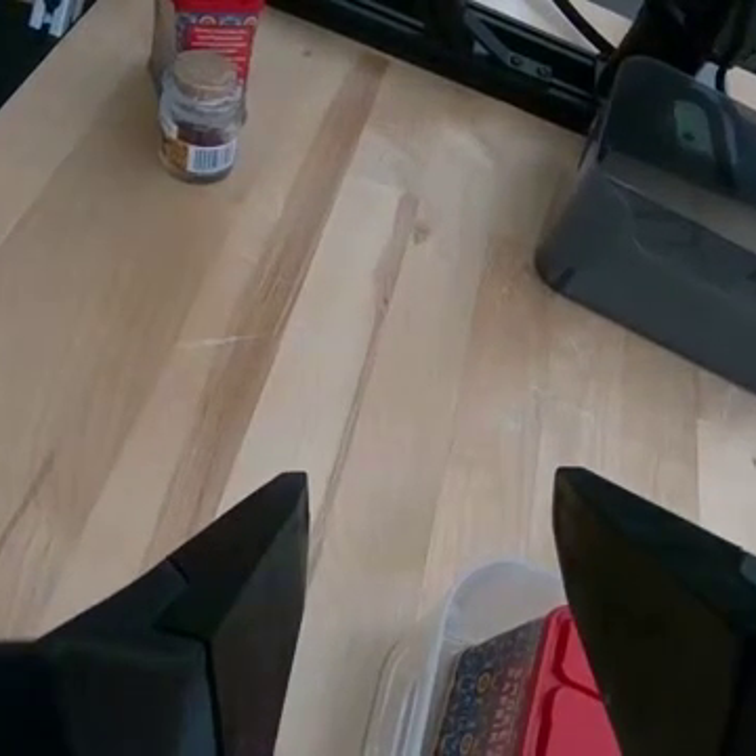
Toward the red spice box at 523,710: must the small jar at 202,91 shift left or right in the frame? -> Right
Estimate the width of the small jar: is it below 60 mm? (Y/N) -> Y
is the small jar down or up from the red spice box at 523,710 in the frame -> Up
The red spice box at 523,710 is where the small jar needs to go. Does it have to move closer to the camera or farther from the camera? -> Closer
